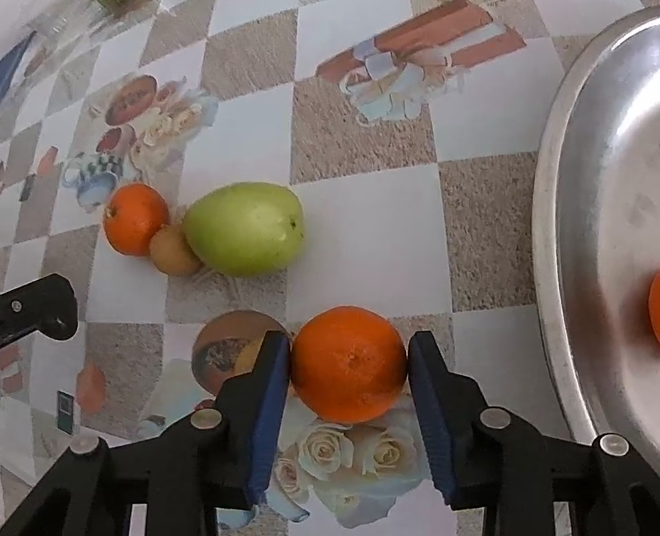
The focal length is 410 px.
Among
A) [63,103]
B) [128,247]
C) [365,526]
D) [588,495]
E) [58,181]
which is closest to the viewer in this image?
[588,495]

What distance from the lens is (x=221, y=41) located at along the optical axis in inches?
8.90

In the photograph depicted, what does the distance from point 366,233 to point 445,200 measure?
0.034 meters

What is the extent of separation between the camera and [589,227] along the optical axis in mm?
125

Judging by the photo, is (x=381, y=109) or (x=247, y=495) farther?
(x=381, y=109)

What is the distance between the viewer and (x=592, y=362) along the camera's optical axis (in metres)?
0.109

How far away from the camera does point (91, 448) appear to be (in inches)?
2.62

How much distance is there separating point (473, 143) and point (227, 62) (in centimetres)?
15.6

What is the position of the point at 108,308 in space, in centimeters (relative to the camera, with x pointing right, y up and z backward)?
(-12.4, -2.5, -20.4)

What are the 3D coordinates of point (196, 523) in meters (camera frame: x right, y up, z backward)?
(-0.021, -0.041, -0.053)

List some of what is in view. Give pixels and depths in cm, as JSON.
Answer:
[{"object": "green mango", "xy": [244, 229], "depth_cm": 14.4}, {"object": "orange", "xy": [350, 363], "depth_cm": 11.5}, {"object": "steel tray", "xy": [599, 101], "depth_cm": 11.9}, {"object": "kiwi", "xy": [172, 251], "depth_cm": 16.9}]

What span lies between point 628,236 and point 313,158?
139 mm

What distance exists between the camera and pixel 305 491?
0.474 feet

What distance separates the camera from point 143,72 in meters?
0.250

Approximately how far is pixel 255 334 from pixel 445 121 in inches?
4.80

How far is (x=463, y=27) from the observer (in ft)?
0.555

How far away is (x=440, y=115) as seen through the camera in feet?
0.535

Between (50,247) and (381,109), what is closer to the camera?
(381,109)
